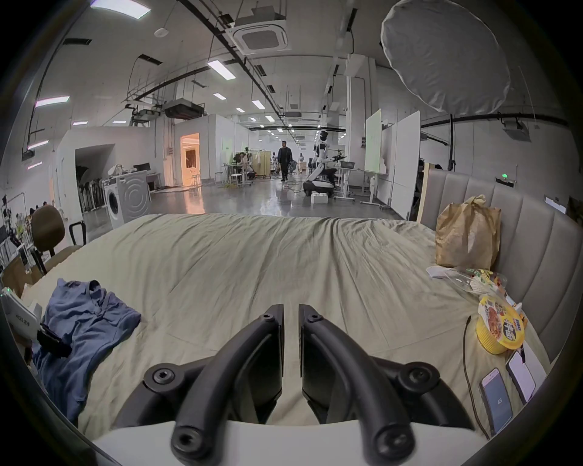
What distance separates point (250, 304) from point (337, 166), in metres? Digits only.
3.98

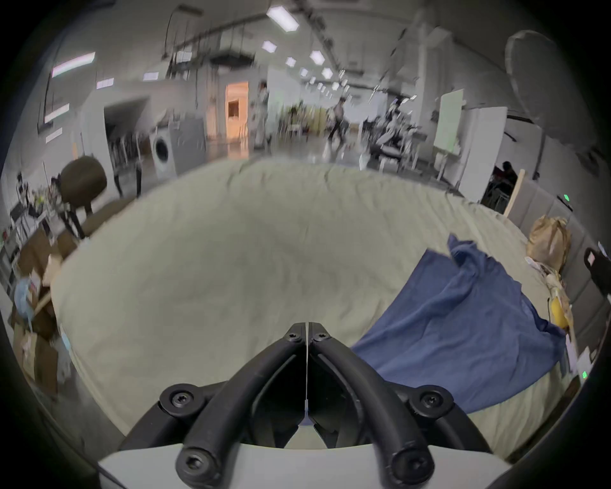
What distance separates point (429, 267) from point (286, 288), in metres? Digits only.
0.27

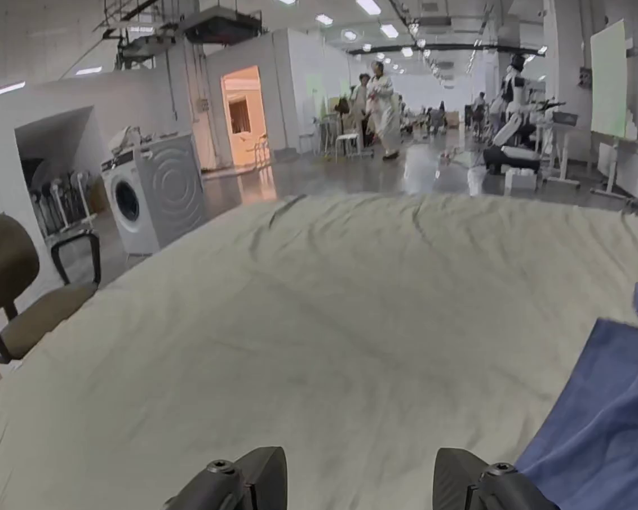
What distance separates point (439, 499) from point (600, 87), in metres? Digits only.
4.83

